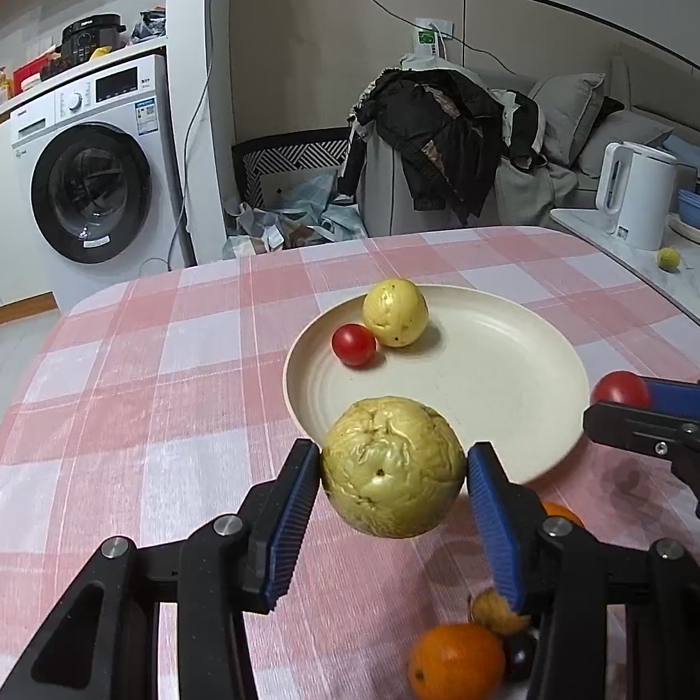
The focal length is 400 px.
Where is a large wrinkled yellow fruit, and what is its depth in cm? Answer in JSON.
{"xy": [394, 465], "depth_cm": 10.1}
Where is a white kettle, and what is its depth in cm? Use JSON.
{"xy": [636, 181], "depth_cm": 66.6}
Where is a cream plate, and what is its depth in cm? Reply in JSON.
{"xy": [486, 363], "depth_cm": 28.1}
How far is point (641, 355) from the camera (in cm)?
29.5
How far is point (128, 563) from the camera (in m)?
0.059
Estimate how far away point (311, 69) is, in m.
1.347
